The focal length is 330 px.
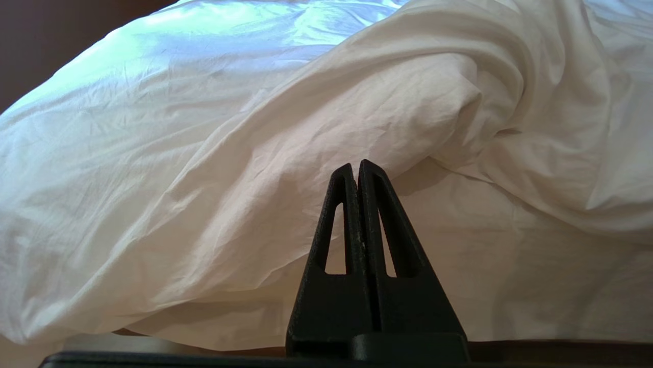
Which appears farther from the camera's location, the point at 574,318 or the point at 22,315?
the point at 574,318

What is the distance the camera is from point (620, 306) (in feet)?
1.477

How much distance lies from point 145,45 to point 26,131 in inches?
9.00

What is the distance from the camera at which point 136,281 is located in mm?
299

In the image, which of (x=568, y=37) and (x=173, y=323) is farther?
(x=173, y=323)

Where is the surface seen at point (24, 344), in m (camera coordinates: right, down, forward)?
(-0.323, 0.167, 0.362)

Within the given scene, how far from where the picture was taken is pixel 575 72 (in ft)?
1.200

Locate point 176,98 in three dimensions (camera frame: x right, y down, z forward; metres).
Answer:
(-0.194, -0.116, 0.437)

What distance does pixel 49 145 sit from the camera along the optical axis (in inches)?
15.51

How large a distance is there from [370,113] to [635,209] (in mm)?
313

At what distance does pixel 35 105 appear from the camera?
472 mm

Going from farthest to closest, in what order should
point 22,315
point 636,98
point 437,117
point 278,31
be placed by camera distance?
point 278,31, point 636,98, point 22,315, point 437,117

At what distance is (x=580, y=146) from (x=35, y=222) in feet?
1.866

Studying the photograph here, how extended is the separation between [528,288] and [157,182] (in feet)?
1.557

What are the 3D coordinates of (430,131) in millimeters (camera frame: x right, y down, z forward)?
(72, -39, 230)

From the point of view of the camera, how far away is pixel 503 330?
1.598 ft

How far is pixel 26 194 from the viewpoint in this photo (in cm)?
35.3

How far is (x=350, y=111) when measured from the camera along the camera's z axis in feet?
0.794

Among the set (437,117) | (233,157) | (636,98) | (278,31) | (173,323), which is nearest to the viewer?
(437,117)

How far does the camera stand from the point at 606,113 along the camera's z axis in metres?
0.364

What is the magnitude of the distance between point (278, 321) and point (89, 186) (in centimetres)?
30.8

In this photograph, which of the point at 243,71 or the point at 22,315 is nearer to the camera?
the point at 22,315

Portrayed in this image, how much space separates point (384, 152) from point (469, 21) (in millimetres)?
138
